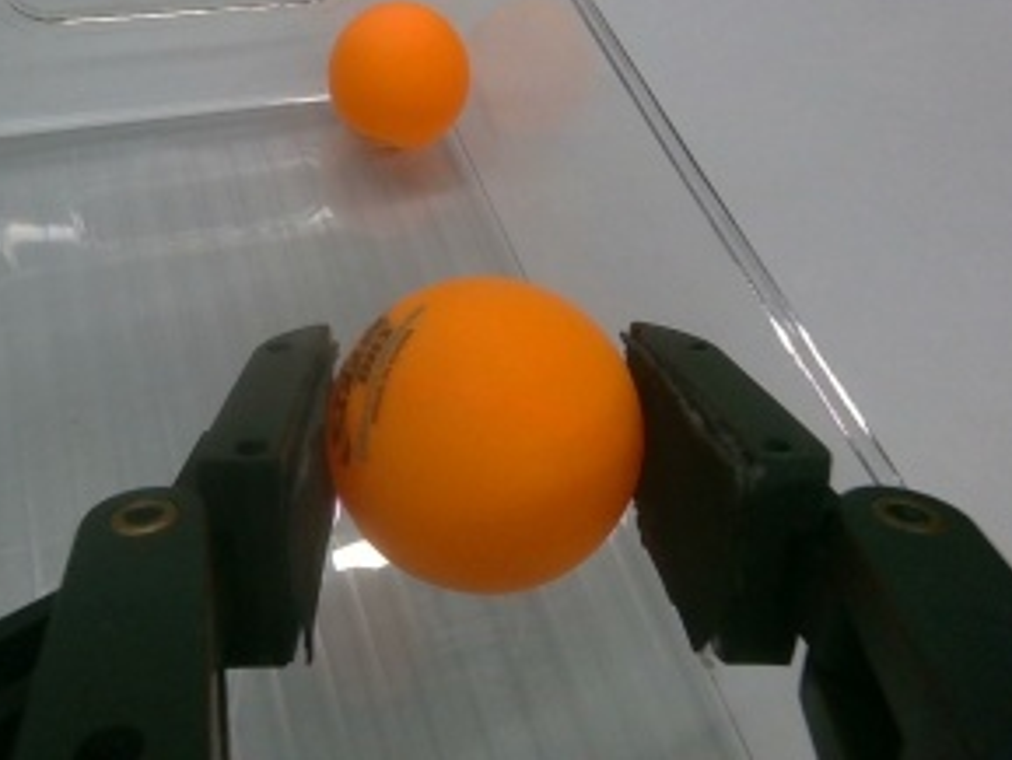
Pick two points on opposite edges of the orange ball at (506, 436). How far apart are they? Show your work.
Physical size ~ 3.4 cm
Endpoints: (330, 436), (642, 436)
Apparent size = 642 - 330 = 312 px
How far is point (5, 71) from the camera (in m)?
0.226
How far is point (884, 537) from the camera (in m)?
0.065
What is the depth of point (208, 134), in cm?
22.6
